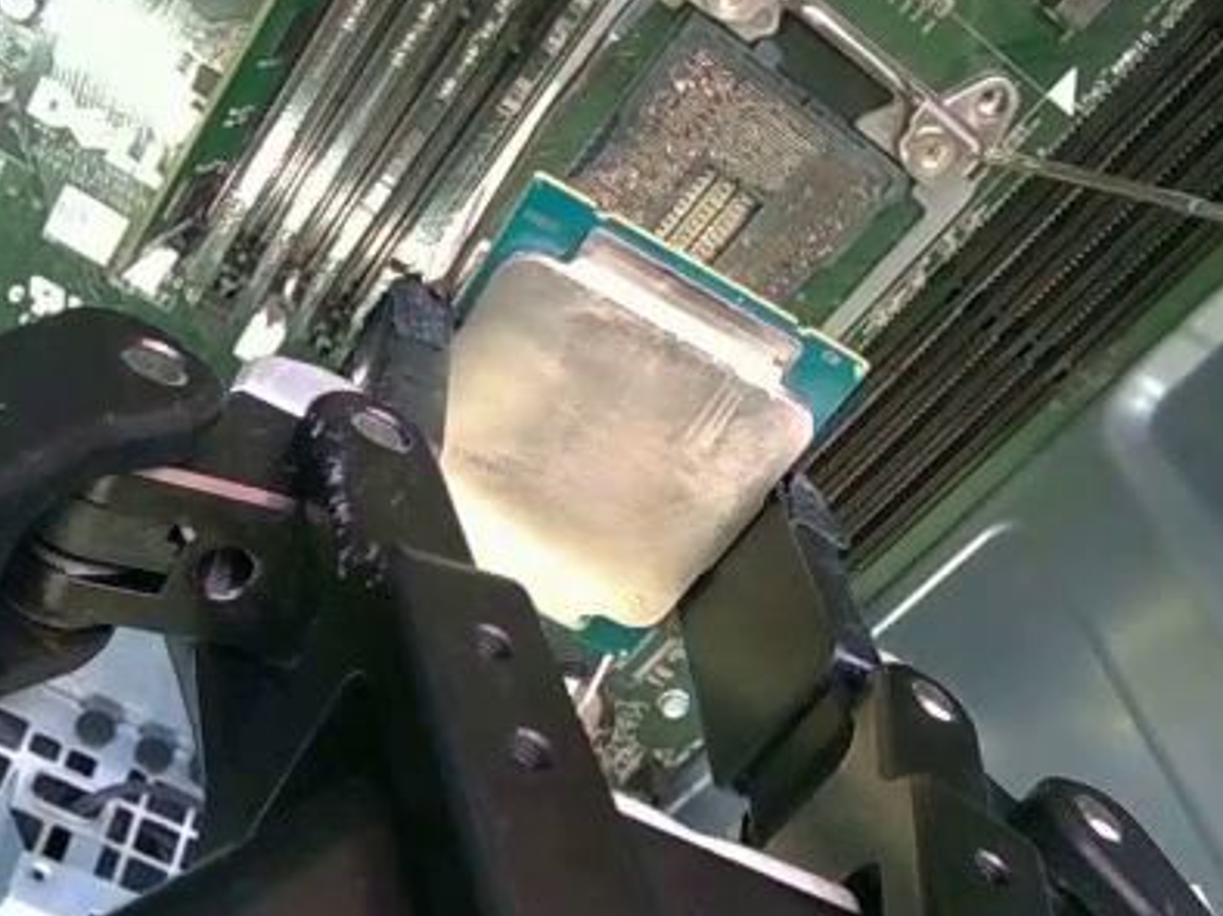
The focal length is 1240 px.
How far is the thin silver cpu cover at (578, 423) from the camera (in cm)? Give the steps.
True size ~ 4.0 cm
Edge pixels: (454, 354), (747, 517)
Size in pixels = sqrt((747 - 454)**2 + (517 - 354)**2) = 335 px
Depth = focal length * true size / size in pixels = 1240 * 4.0 / 335 = 14.8 cm
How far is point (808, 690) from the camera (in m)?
0.126
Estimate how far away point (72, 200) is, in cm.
23.1
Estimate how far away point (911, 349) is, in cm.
24.3
